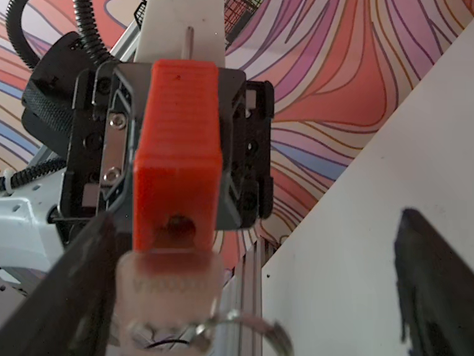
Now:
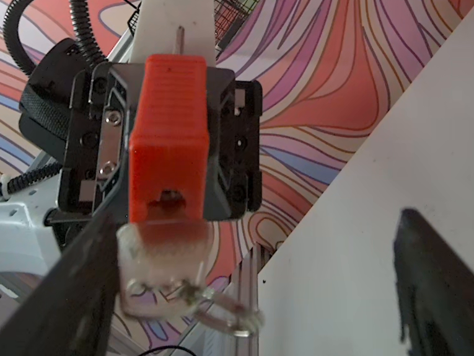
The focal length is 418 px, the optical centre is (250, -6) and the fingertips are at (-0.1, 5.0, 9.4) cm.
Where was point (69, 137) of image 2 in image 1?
[72, 137]
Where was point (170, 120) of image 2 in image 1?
[179, 136]
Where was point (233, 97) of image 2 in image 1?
[245, 99]
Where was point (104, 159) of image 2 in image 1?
[108, 165]
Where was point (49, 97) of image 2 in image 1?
[52, 93]
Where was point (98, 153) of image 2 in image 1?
[101, 157]
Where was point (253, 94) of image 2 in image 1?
[264, 96]
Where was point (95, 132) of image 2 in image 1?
[99, 134]
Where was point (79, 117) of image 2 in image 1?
[82, 117]
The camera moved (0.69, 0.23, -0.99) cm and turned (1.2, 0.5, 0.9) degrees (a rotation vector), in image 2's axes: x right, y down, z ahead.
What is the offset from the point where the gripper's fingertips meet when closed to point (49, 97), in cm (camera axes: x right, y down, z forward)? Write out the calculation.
In image 1: (52, 93)
Lens distortion: small
With the camera's turn undone = (52, 93) rotated by (-1.2, -0.5, -0.9) degrees = (48, 106)
Parallax in y = 106 - 97 = 9 px, too small to triangulate
Depth by eye ≈ 27.3 cm
Right of the camera ≈ -13.1 cm
Down from the camera ≈ 6.3 cm
Offset = (right, down, depth) - fingertips = (-13.1, 6.3, 27.3) - (-0.1, 5.0, 9.4) = (-13.0, 1.3, 17.9) cm
Between the fingers? no
